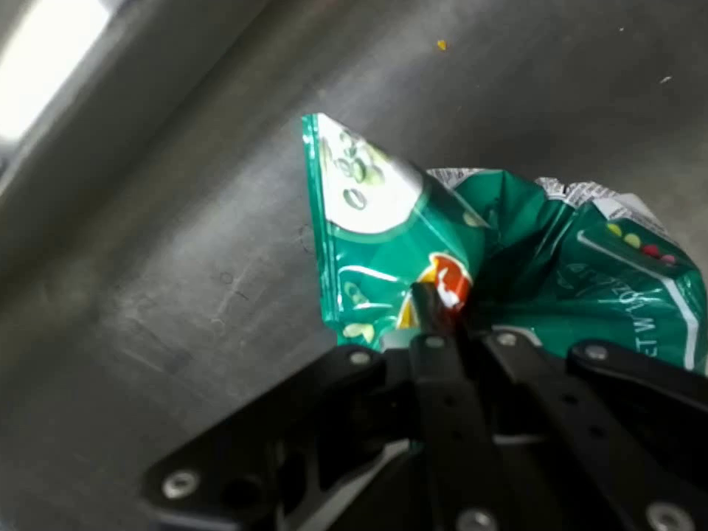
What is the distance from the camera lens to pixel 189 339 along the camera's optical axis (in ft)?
1.033

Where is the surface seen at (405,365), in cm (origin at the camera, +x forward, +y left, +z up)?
(12.2, -1.2, -2.3)

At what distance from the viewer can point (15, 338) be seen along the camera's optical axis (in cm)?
25.7

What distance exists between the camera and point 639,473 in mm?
78

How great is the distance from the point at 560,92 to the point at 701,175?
7.5cm

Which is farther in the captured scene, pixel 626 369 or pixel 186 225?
pixel 186 225

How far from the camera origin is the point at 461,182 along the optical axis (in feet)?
0.536

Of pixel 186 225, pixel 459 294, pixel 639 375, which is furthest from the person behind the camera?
pixel 186 225

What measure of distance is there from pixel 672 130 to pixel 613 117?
26 mm

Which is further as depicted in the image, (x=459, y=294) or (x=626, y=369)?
(x=459, y=294)

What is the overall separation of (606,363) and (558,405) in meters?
0.026

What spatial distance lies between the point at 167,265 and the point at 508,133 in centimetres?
18.8

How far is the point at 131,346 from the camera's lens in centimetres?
30.9

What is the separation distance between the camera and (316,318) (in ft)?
1.000

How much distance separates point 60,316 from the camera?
11.27 inches

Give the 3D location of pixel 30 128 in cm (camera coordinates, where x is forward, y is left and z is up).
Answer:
(13.2, 8.0, 3.4)

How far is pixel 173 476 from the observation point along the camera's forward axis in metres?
0.086

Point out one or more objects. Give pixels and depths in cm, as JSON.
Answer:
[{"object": "packet", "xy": [604, 295], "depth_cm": 15.2}, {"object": "bare basin floor", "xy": [198, 310], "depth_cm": 30.6}]
